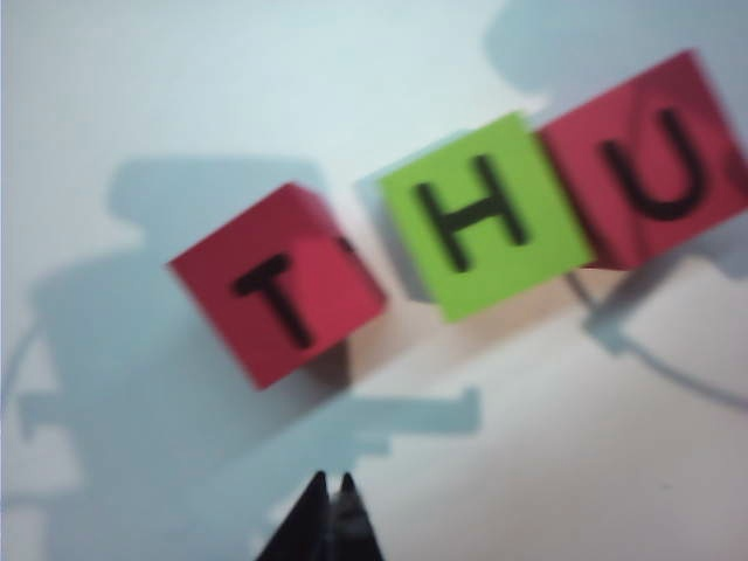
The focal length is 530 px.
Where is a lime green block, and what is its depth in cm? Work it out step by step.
Location: (497, 262)
Opposite edges: (411, 256), (558, 183)
Apparent size = √((558 - 411)² + (256 - 183)²) = 164 px
Physical size ≈ 5.0 cm
Depth = focal length · physical size / apparent size = 530 · 5.0 / 164 = 16.2 cm
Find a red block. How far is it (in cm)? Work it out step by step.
Location: (278, 281)
Opposite edges: (236, 218), (325, 349)
Apparent size = √((325 - 236)² + (349 - 218)²) = 158 px
Physical size ≈ 5.1 cm
Depth = focal length · physical size / apparent size = 530 · 5.1 / 158 = 17.1 cm
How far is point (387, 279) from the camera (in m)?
0.22
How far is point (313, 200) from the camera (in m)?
0.19
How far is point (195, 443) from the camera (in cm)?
22.7
